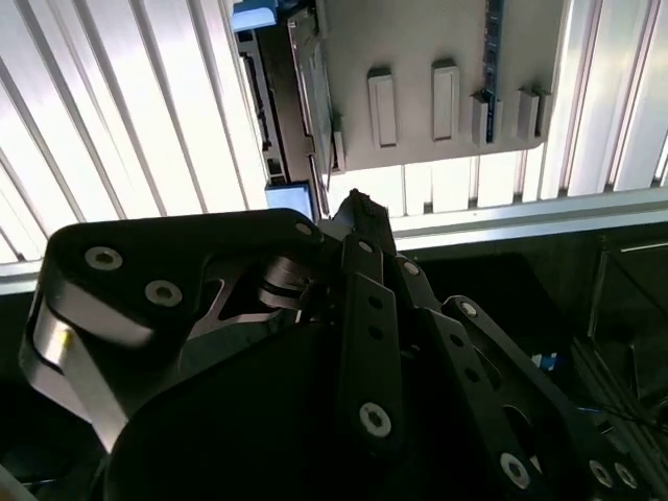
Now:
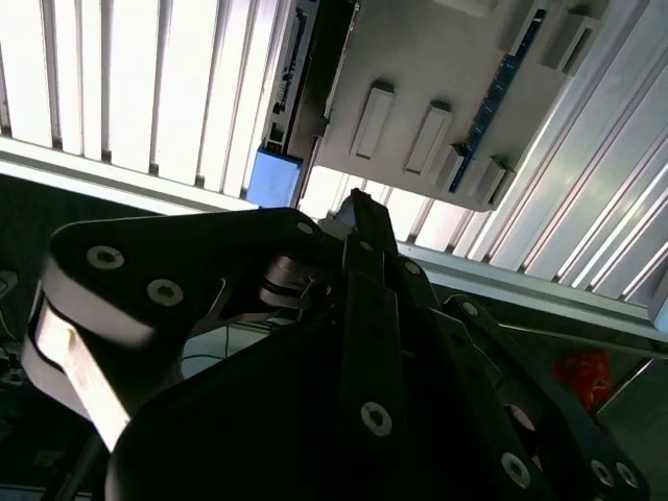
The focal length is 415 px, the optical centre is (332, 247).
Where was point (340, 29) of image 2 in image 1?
[287, 51]
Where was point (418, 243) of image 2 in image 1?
[481, 205]
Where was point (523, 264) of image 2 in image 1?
[608, 181]
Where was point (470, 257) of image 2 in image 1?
[543, 197]
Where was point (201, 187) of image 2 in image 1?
hidden
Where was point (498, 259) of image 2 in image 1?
[576, 187]
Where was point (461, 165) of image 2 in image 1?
[488, 112]
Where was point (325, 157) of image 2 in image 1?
[354, 160]
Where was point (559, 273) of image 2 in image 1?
[658, 176]
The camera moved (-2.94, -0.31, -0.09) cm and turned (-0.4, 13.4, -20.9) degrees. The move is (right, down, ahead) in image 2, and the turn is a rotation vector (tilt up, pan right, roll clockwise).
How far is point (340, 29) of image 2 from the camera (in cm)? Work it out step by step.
Match in image 1: (287, 51)
Lens distortion: small
Corrected for the turn = (287, 51) rotated by (0.4, -13.4, 20.9) degrees = (265, 20)
Shift in x = 265 - 340 = -75 px
Pixels from centre = 265 - 332 = -67 px
Depth = (focal length * move right - pixels from centre * move ahead) / shift = (415 * (-2.94) - (-67) * (-0.09)) / (-75) = (-1220.1 - 6.03) / (-75) = -1226.13 / (-75) = 16.3 cm
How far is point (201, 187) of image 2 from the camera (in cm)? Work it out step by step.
Match in image 1: hidden, so can't triangulate
Estimated depth ≈ 36.6 cm
